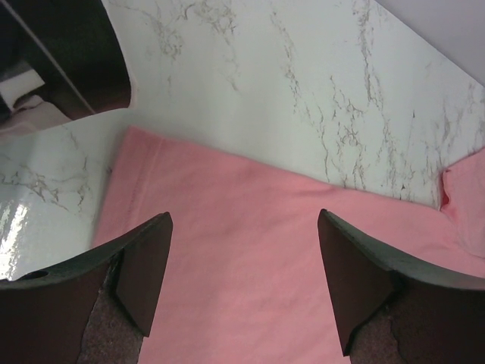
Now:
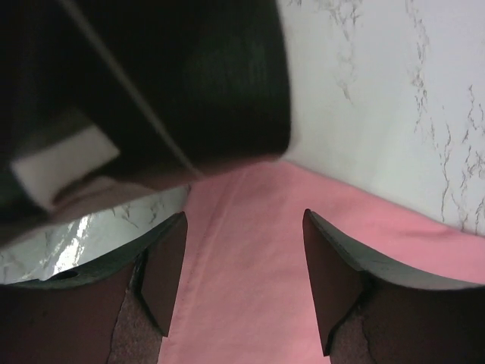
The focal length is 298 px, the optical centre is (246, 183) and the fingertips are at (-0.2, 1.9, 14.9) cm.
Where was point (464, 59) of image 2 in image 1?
[323, 57]
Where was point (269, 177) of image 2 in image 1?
[178, 156]
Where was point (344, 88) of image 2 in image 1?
[232, 82]
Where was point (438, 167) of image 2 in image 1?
[317, 139]
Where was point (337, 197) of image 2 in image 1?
[238, 168]
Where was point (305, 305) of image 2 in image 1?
[228, 263]
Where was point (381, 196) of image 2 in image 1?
[273, 165]
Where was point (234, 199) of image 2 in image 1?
[151, 176]
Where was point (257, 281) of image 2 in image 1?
[181, 246]
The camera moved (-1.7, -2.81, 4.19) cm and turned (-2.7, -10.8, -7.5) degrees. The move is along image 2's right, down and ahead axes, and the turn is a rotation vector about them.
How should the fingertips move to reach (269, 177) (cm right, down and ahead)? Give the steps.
Match in image 1: (178, 156)
Lens distortion: small
Corrected for the turn = (178, 156) rotated by (2.7, 10.8, 7.5) degrees = (240, 138)
Disparity in y = 138 - 177 = -39 px
Pixels from centre = 138 - 183 = -45 px
Depth = (focal length * move down - pixels from centre * move ahead) / disparity = (298 * (-2.81) - (-45) * 4.19) / (-39) = (-837.38 - (-188.55)) / (-39) = -648.83 / (-39) = 16.6 cm
Right of the camera = (x - centre x) * depth / focal length = (269 - 246) * 16.6 / 298 = 1.3 cm
Down from the camera = (y - centre y) * depth / focal length = (177 - 183) * 16.6 / 298 = -0.3 cm
From the fingertips = (right, down, depth) - fingertips = (1.3, -0.3, 16.6) - (-0.2, 1.9, 14.9) = (1.5, -2.2, 1.7) cm
Between the fingers? no
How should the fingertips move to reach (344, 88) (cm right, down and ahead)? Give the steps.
Match in image 1: (232, 82)
Lens distortion: small
Corrected for the turn = (232, 82) rotated by (2.7, 10.8, 7.5) degrees = (303, 67)
Disparity in x = 303 - 344 = -41 px
Pixels from centre = 303 - 246 = 57 px
Depth = (focal length * move right - pixels from centre * move ahead) / disparity = (298 * (-1.7) - 57 * 4.19) / (-41) = (-506.6 - 238.83) / (-41) = -745.43 / (-41) = 18.2 cm
Right of the camera = (x - centre x) * depth / focal length = (344 - 246) * 18.2 / 298 = 6.0 cm
Down from the camera = (y - centre y) * depth / focal length = (88 - 183) * 18.2 / 298 = -5.8 cm
From the fingertips = (right, down, depth) - fingertips = (6.0, -5.8, 18.2) - (-0.2, 1.9, 14.9) = (6.2, -7.7, 3.3) cm
Between the fingers? no
